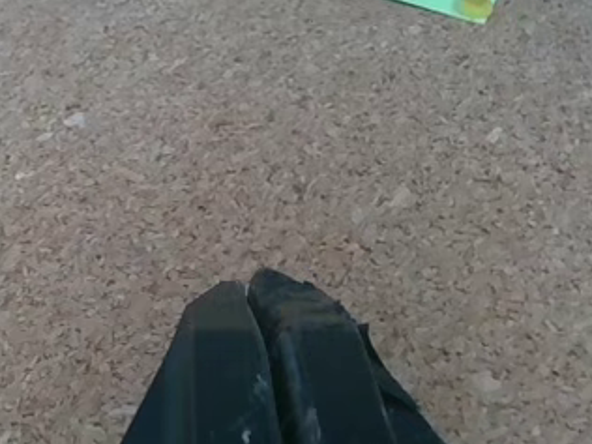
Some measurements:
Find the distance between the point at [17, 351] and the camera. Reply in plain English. Somewhere near 4.0 in.
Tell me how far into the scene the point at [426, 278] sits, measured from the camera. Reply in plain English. The point at [426, 278] sits about 4.6 in away.
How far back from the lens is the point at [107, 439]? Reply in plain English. It's roughly 3.7 in from the lens.
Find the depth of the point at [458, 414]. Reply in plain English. About 3.9 in from the camera.
